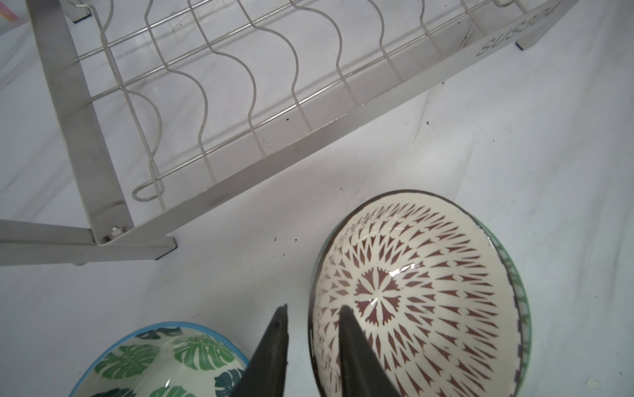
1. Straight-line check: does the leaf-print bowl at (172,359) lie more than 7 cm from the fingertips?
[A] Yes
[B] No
A
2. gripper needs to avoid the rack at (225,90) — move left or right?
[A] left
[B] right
B
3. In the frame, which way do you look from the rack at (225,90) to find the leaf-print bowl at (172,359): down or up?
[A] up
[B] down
B
